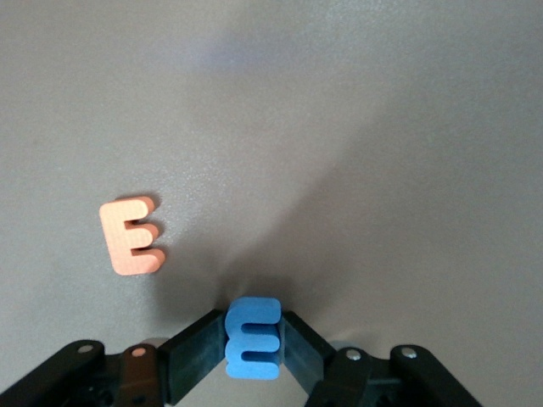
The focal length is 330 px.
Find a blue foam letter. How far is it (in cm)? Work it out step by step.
Position in the image: (251, 354)
Edges: (251, 378), (253, 296)
Size in the image = sqrt((253 - 251)^2 + (378 - 296)^2) = 82 px
True size ≈ 3.6 cm
Depth = focal length * true size / size in the image = 330 * 3.6 / 82 = 14.5 cm
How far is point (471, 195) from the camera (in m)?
0.133
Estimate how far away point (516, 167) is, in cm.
13.0
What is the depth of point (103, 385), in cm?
9.7
